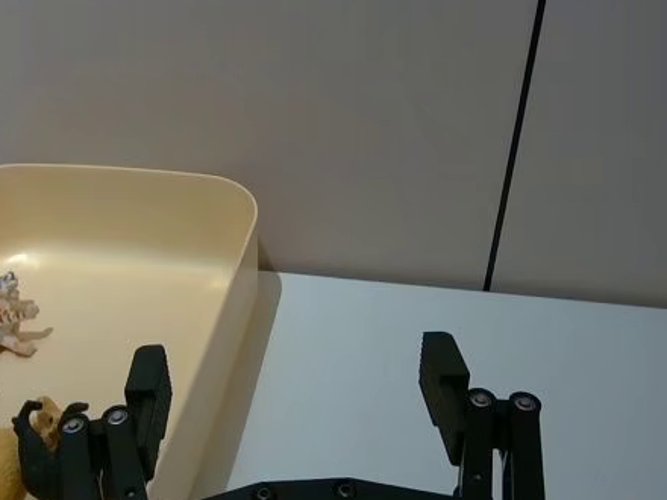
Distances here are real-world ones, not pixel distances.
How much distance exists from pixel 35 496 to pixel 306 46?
0.29 meters

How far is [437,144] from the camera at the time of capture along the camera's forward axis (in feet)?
1.23

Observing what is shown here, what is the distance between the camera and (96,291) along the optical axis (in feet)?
1.44

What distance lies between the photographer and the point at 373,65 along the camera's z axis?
0.35 m

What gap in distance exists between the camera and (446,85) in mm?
350

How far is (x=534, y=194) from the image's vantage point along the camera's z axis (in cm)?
39.0

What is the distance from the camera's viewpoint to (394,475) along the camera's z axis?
33.9 cm

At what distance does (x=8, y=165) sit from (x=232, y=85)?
195 mm

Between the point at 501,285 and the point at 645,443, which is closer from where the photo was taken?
the point at 645,443

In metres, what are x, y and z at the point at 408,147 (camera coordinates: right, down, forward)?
(0.047, -0.065, 0.381)

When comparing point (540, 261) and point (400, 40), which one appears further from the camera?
point (540, 261)

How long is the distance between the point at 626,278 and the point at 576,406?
103 millimetres

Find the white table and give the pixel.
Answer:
[523, 367]

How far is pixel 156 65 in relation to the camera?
0.37 metres

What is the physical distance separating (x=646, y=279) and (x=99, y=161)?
39.2cm

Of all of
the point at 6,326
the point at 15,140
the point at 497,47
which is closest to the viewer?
the point at 497,47

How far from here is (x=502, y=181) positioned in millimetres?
387

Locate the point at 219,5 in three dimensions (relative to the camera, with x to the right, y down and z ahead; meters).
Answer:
(-0.066, -0.142, 0.335)
